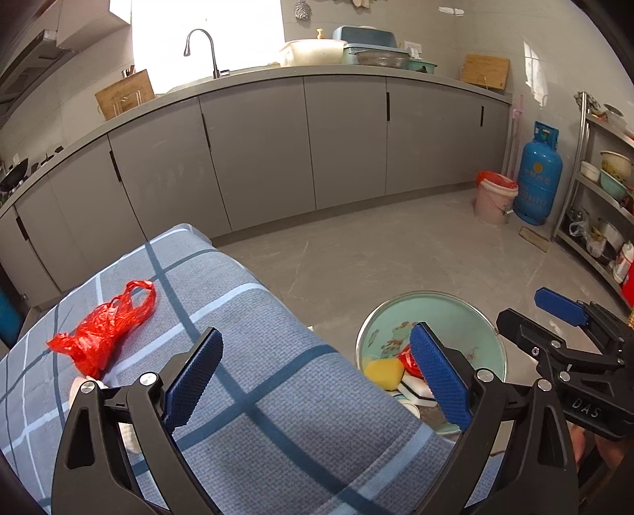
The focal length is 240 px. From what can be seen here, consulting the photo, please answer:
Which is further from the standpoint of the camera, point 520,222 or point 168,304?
point 520,222

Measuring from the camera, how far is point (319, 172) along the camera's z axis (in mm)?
1087

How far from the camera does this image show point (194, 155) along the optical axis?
0.849 metres

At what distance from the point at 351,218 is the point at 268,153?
55.3cm

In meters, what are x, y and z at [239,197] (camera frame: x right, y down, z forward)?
(-0.335, -0.278, 1.036)

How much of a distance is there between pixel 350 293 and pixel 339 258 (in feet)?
0.664

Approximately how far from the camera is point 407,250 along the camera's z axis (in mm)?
1046

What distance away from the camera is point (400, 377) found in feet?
1.149

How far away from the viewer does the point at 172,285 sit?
10.02 inches

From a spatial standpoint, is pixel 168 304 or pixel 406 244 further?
pixel 406 244

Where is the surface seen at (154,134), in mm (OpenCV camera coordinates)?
(-636, -501, 725)

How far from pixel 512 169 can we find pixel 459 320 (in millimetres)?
1775

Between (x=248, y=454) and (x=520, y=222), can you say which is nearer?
(x=248, y=454)

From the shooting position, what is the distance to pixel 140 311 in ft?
0.688

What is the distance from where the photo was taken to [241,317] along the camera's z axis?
0.709ft

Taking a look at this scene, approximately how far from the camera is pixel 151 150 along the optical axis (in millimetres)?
759

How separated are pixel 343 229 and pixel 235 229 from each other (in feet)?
1.737

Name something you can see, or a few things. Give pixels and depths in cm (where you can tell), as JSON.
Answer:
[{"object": "blue gas cylinder", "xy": [537, 178]}, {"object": "red plastic bag", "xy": [102, 325]}, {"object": "pink bucket", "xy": [495, 198], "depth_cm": 102.4}, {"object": "metal shelf rack", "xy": [606, 198]}, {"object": "blue checked tablecloth", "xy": [257, 396], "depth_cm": 15.6}, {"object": "basin", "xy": [455, 317], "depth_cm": 33.5}]
